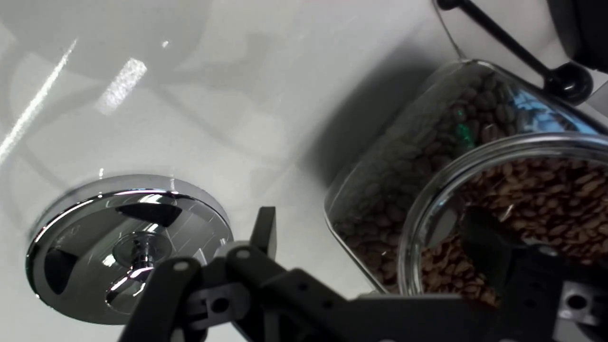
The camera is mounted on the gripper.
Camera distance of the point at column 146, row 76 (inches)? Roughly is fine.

7

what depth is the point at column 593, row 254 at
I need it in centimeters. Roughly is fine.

25

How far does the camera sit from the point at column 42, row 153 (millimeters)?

194

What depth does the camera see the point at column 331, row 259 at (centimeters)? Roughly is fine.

34

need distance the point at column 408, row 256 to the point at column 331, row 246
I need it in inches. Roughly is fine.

7

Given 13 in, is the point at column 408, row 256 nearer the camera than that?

Yes.

